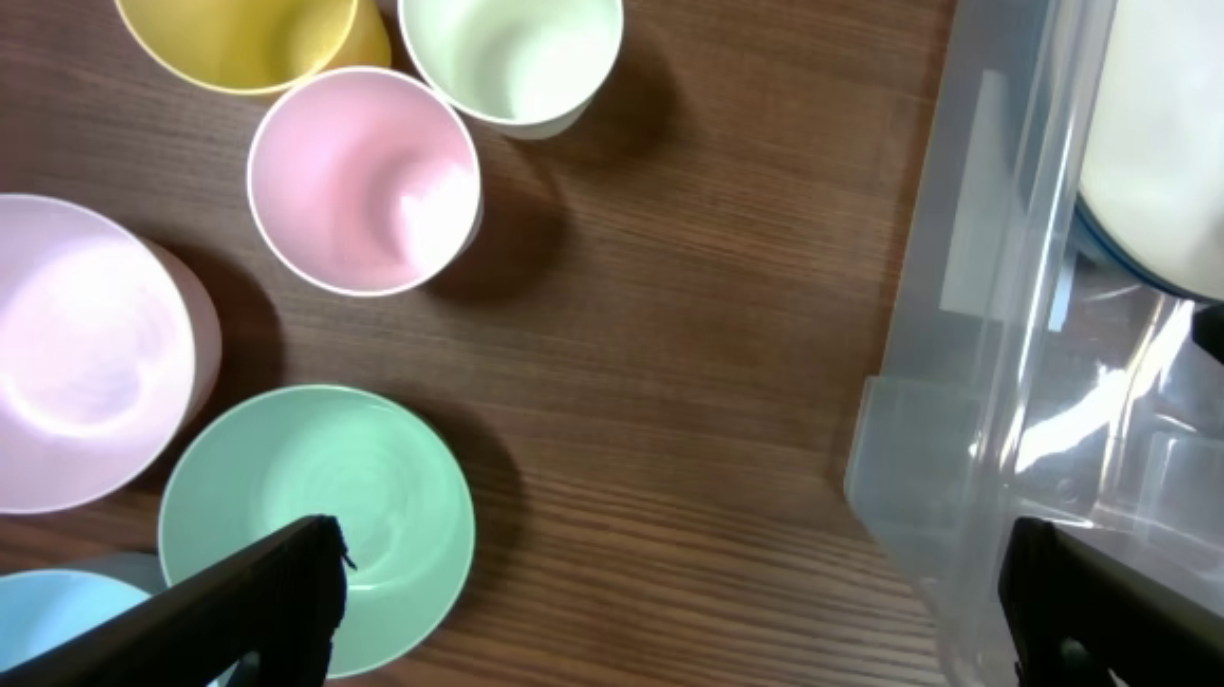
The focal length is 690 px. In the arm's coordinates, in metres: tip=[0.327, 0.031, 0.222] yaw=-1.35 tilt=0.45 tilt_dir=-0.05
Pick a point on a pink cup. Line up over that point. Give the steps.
Pink cup: pixel (364, 180)
Where the gripper would land: (612, 365)
Offset right in the image ≈ -0.110 m
Offset up in the image ≈ 0.084 m
Image right, in the arm's axes = (cos(yaw), sin(yaw)) = (cos(-1.35), sin(-1.35)) = (0.219, -0.976)
Image up, in the arm's axes = (-sin(yaw), cos(yaw)) = (0.976, 0.219)
Move = offset right × image right + offset up × image up = -0.110 × (0.219, -0.976) + 0.084 × (0.976, 0.219) = (0.058, 0.126) m
Goal = tip + move = (0.327, 0.031) + (0.058, 0.126) = (0.385, 0.157) m
Length of the move = √(0.058² + 0.126²) = 0.139 m
Lined up already (within 0.02 m)? 0.139 ≥ 0.02, so no
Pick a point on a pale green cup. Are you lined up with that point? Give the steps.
Pale green cup: pixel (508, 20)
Where the gripper would land: (612, 365)
Offset right in the image ≈ -0.048 m
Offset up in the image ≈ 0.156 m
Image right, in the arm's axes = (cos(yaw), sin(yaw)) = (cos(-1.35), sin(-1.35)) = (0.219, -0.976)
Image up, in the arm's axes = (-sin(yaw), cos(yaw)) = (0.976, 0.219)
Move = offset right × image right + offset up × image up = -0.048 × (0.219, -0.976) + 0.156 × (0.976, 0.219) = (0.142, 0.081) m
Goal = tip + move = (0.327, 0.031) + (0.142, 0.081) = (0.469, 0.112) m
Length of the move = √(0.142² + 0.081²) = 0.163 m
Lined up (within 0.02 m)? 0.163 ≥ 0.02, so no
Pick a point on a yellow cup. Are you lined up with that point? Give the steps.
Yellow cup: pixel (233, 1)
Where the gripper would land: (612, 365)
Offset right in the image ≈ -0.152 m
Offset up in the image ≈ 0.150 m
Image right, in the arm's axes = (cos(yaw), sin(yaw)) = (cos(-1.35), sin(-1.35)) = (0.219, -0.976)
Image up, in the arm's axes = (-sin(yaw), cos(yaw)) = (0.976, 0.219)
Move = offset right × image right + offset up × image up = -0.152 × (0.219, -0.976) + 0.150 × (0.976, 0.219) = (0.113, 0.181) m
Goal = tip + move = (0.327, 0.031) + (0.113, 0.181) = (0.440, 0.212) m
Length of the move = √(0.113² + 0.181²) = 0.213 m
Lined up (within 0.02 m)? 0.213 ≥ 0.02, so no
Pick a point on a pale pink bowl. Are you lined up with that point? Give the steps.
Pale pink bowl: pixel (87, 351)
Where the gripper would land: (612, 365)
Offset right in the image ≈ -0.228 m
Offset up in the image ≈ 0.008 m
Image right, in the arm's axes = (cos(yaw), sin(yaw)) = (cos(-1.35), sin(-1.35)) = (0.219, -0.976)
Image up, in the arm's axes = (-sin(yaw), cos(yaw)) = (0.976, 0.219)
Move = offset right × image right + offset up × image up = -0.228 × (0.219, -0.976) + 0.008 × (0.976, 0.219) = (-0.042, 0.224) m
Goal = tip + move = (0.327, 0.031) + (-0.042, 0.224) = (0.285, 0.255) m
Length of the move = √((-0.042)² + 0.224²) = 0.228 m
Lined up (within 0.02 m)? 0.228 ≥ 0.02, so no
